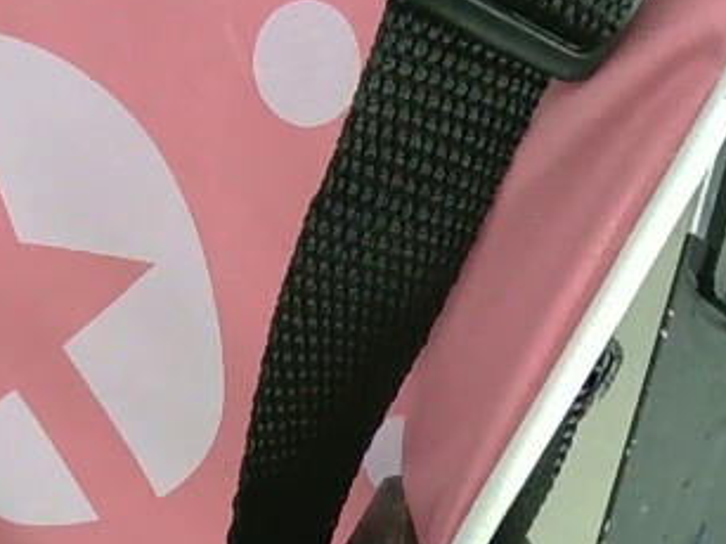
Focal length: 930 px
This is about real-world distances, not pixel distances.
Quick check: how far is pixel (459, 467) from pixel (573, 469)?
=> 288 millimetres
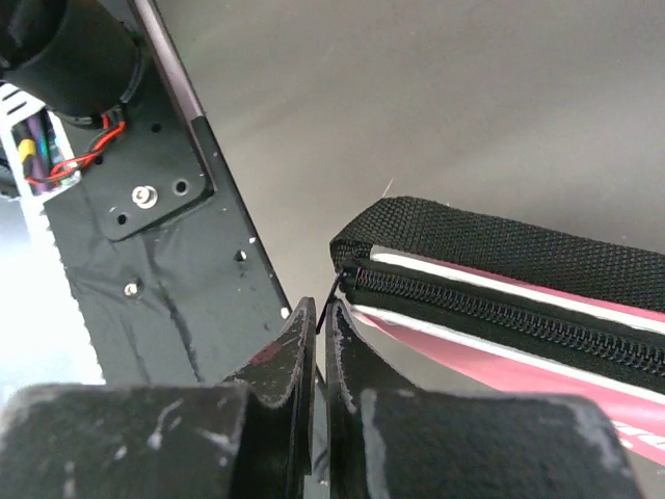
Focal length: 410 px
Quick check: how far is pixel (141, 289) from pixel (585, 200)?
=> 245 millimetres
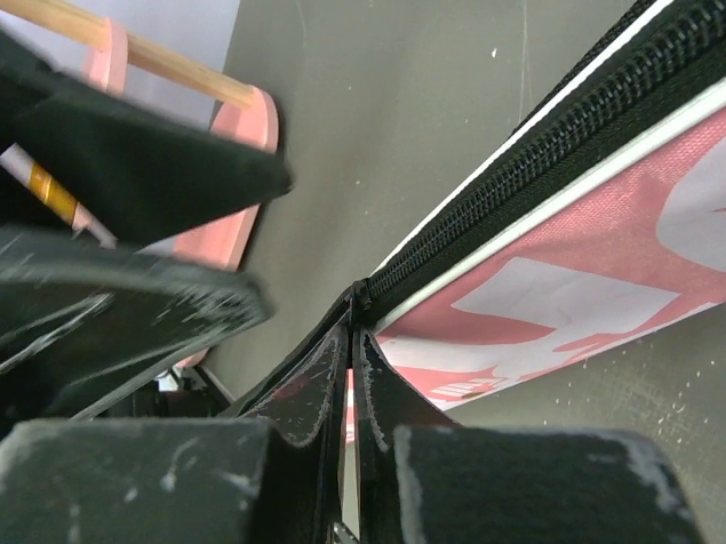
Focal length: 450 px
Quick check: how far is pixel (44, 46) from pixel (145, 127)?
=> 657 millimetres
